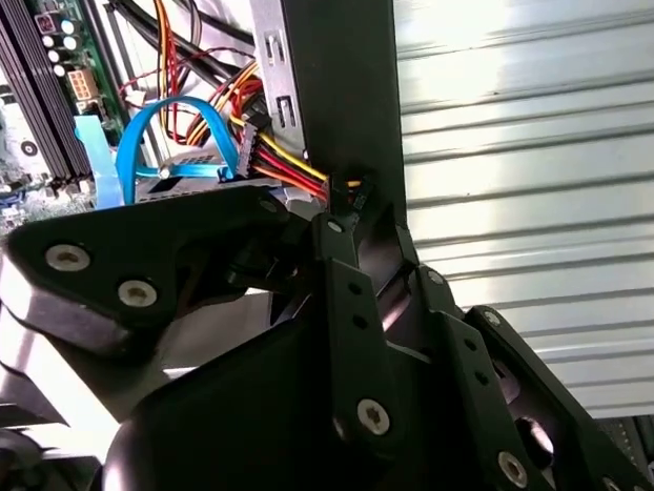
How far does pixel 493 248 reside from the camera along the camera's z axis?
1.234 ft

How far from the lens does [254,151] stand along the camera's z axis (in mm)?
160

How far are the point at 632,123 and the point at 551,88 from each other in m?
0.07

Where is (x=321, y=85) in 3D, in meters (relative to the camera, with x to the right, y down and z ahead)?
(-0.002, -0.057, 0.148)

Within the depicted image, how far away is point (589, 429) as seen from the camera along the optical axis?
0.09m

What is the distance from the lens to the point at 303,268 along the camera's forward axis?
11.1 centimetres

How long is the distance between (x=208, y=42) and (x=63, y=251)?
0.881 feet

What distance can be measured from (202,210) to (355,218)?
0.195 feet

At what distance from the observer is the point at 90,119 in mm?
121

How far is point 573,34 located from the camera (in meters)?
0.29

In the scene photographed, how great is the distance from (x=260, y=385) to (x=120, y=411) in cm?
2.2

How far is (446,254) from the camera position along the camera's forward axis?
38.1 cm

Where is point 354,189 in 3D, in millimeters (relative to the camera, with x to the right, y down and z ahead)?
(10, -21, 157)

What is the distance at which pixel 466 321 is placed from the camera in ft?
0.39

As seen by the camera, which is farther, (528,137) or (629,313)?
(629,313)

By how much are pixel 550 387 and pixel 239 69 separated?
0.23 m

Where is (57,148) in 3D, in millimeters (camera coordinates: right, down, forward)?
(-206, -74, 314)

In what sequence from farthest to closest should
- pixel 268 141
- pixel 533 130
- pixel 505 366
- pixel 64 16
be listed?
pixel 533 130 > pixel 64 16 > pixel 268 141 > pixel 505 366

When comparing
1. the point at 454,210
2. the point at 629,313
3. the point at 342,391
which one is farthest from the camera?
the point at 629,313

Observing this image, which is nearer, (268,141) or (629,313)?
(268,141)

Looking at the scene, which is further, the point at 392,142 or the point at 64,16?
the point at 64,16

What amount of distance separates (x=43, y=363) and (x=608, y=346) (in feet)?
1.64

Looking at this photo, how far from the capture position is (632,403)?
0.47 m
